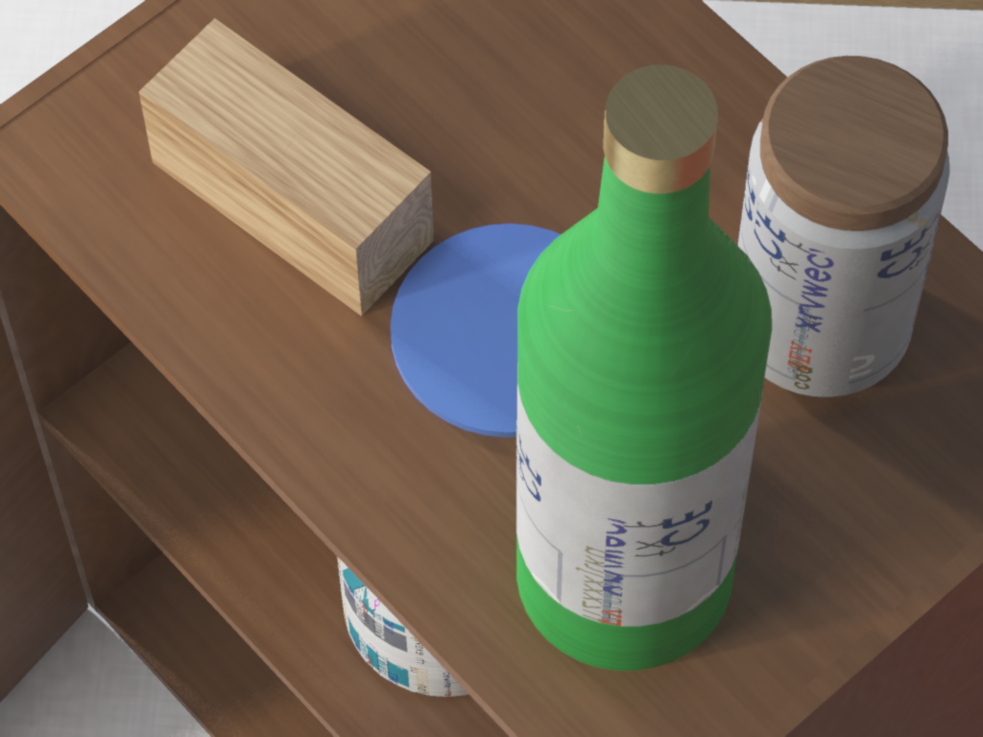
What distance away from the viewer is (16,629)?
150.3cm

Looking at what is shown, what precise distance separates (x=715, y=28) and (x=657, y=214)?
366 millimetres

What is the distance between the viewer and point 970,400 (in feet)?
3.699

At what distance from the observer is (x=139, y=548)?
154.7 centimetres

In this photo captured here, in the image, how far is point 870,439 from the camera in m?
1.120

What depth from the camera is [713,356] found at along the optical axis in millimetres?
905

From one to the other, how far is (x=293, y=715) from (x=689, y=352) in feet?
2.211

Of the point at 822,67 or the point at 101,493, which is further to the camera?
the point at 101,493

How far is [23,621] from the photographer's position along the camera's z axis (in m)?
1.505

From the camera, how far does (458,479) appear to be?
3.655 ft

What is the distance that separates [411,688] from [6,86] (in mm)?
554

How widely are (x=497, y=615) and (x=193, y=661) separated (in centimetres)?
48.2

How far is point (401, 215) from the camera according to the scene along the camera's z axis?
44.00 inches

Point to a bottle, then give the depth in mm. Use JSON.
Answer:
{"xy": [638, 393], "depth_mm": 906}

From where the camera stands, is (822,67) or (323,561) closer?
(822,67)

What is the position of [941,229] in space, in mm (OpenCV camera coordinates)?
(167, -51, 1160)

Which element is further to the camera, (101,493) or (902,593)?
(101,493)

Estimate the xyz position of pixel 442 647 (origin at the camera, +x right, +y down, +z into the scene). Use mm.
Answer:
(-17, 97, 1084)
